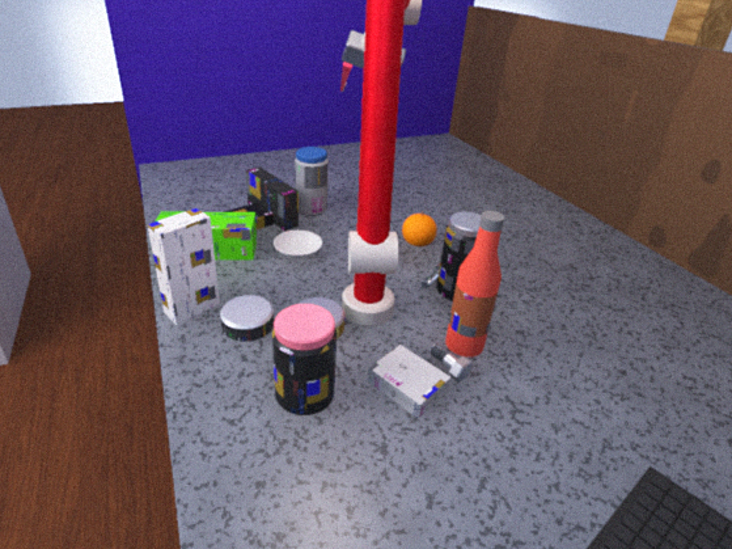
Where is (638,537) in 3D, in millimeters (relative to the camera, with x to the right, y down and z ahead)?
(283, 274, 553)

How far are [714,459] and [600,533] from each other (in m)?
0.223

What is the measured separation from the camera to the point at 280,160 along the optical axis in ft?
4.639

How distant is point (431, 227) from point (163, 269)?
0.532 metres

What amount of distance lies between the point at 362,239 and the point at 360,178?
9.4 cm

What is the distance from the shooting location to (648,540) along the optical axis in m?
0.552

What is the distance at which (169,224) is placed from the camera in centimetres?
72.2

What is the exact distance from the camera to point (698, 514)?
22.93 inches

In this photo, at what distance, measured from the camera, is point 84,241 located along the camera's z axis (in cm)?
241.6

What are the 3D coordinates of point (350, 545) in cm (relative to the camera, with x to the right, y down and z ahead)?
(-1.8, 28.4, 53.4)

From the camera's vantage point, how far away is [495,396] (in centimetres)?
72.3

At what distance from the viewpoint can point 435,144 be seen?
5.244 ft

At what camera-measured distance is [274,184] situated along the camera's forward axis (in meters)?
1.064

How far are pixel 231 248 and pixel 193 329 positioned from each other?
21.3cm

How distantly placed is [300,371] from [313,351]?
0.108ft

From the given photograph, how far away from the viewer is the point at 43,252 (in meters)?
2.314

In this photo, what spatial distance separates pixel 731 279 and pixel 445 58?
99.7 cm

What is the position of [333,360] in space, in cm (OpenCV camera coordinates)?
(-4.4, 11.0, 63.9)
